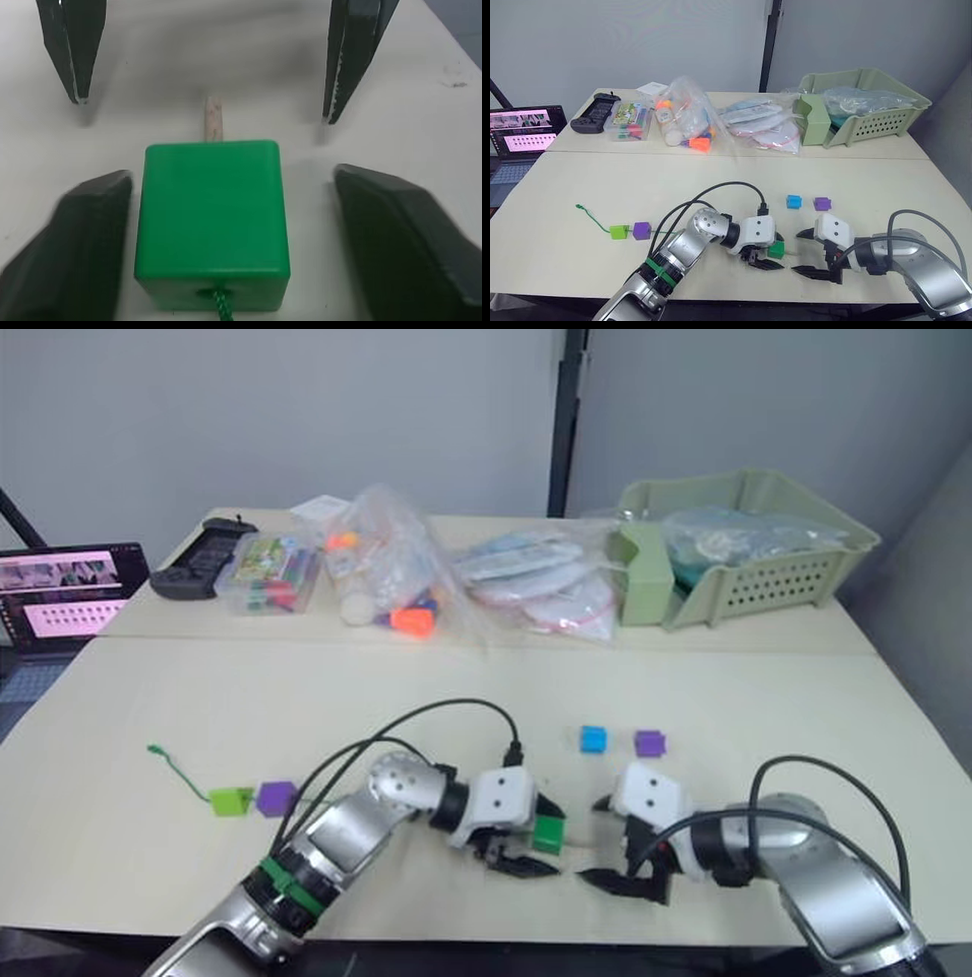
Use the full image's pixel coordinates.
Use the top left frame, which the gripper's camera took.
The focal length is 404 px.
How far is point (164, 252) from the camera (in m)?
0.077
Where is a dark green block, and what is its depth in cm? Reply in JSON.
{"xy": [213, 221], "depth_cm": 7.6}
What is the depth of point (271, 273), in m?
0.073
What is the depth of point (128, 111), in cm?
12.8
